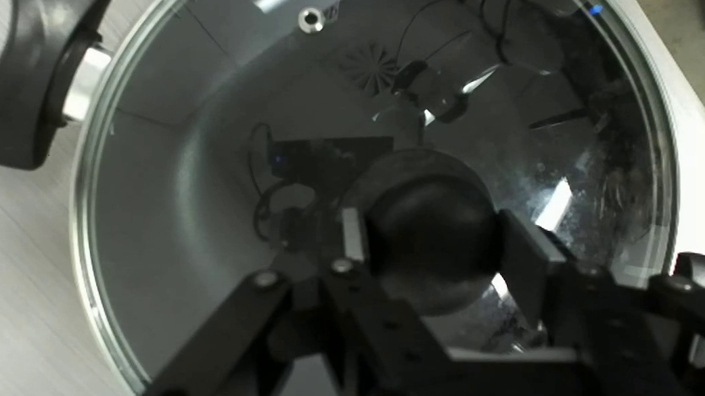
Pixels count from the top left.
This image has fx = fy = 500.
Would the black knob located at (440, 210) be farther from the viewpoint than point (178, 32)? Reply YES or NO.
NO.

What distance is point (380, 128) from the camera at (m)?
0.213

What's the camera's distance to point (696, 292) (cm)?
11.8

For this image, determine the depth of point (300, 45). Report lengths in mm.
199

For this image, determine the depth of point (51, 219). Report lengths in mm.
285

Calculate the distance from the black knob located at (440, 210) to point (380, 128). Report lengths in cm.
6.6

